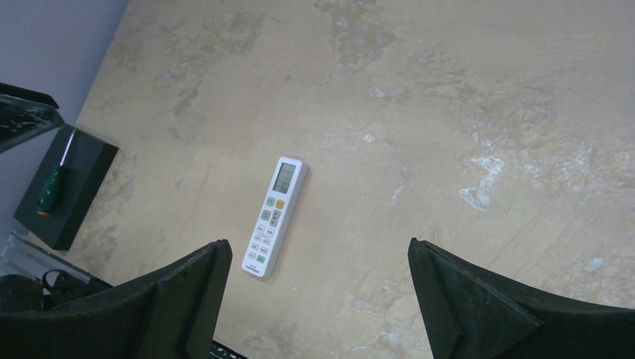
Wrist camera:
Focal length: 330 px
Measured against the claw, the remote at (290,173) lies left.
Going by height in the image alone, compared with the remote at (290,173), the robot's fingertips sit lower.
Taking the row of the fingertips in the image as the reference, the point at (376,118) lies above it.
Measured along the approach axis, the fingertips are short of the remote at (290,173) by 20.5 centimetres.
